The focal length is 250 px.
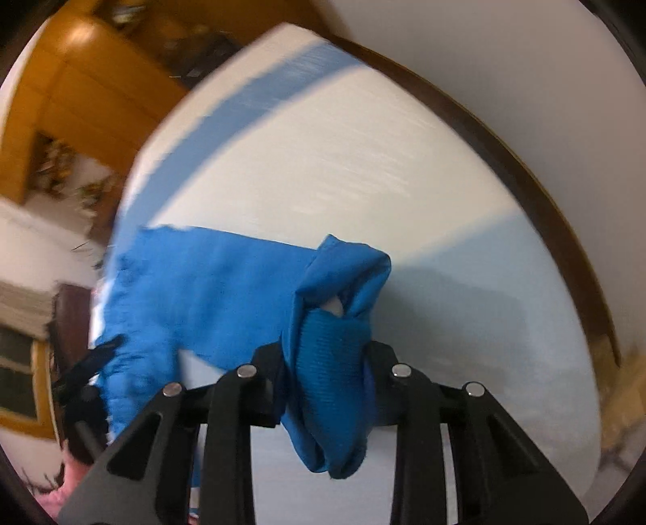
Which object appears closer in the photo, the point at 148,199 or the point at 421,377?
the point at 421,377

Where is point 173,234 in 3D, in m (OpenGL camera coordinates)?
(-0.249, 0.055, -0.355)

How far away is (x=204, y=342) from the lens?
10.00 inches

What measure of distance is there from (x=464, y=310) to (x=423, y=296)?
3.5cm

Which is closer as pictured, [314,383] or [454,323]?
[314,383]

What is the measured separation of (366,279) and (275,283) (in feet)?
0.429

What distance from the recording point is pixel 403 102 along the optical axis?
0.241 metres

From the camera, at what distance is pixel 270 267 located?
0.233 m

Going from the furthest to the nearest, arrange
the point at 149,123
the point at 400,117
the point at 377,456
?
the point at 149,123 > the point at 400,117 > the point at 377,456

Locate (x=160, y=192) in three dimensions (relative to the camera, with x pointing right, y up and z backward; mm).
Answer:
(-379, 174, -470)

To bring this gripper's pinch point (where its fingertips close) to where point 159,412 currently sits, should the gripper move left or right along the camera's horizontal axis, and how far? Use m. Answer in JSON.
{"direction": "left", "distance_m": 0.051}

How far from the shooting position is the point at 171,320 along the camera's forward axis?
297 mm

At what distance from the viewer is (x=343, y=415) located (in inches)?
3.21

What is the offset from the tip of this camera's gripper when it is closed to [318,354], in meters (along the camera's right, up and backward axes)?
(-0.003, 0.005, 0.042)

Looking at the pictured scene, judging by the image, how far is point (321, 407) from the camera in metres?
0.082

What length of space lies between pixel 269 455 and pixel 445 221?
0.272 m

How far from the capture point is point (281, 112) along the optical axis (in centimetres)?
32.7

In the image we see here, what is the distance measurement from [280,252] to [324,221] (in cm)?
5.1

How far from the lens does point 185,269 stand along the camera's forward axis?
11.89 inches

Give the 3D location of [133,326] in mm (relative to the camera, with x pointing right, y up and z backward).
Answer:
(-363, -113, -364)

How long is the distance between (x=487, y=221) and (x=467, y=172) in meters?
0.053

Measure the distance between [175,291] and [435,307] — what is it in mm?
321

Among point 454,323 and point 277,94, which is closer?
point 454,323

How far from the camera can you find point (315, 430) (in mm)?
81

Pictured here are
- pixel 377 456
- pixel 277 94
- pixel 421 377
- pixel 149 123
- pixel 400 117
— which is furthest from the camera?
pixel 149 123

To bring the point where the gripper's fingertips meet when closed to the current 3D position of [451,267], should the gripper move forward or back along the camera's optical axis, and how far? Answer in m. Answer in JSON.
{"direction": "forward", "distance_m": 0.046}

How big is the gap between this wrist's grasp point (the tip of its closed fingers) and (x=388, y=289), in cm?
8.3
